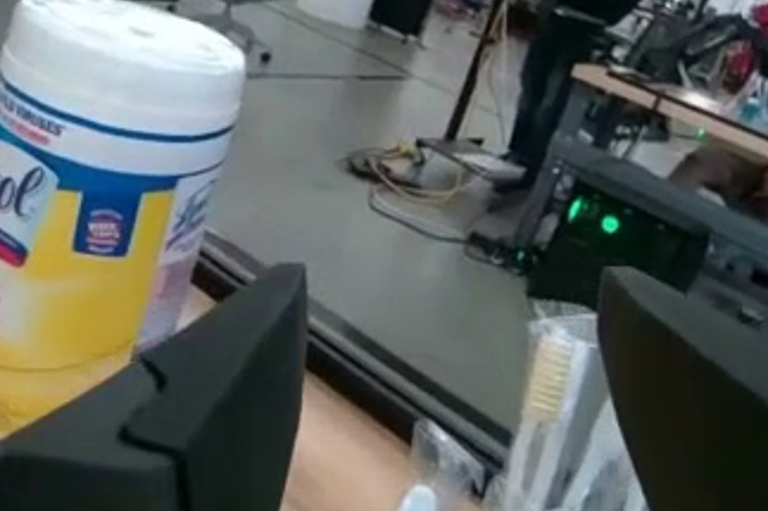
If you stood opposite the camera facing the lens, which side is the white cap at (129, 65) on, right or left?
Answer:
right
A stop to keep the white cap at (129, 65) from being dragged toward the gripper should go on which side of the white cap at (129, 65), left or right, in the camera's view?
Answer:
right
